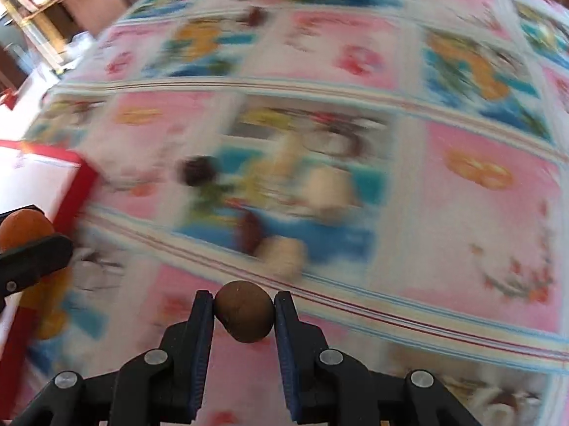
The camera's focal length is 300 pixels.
| estimated width of the brown fruit near (x=242, y=304) | 0.02 meters |
| the brown fruit near (x=242, y=304) distance to camera | 0.11 meters |
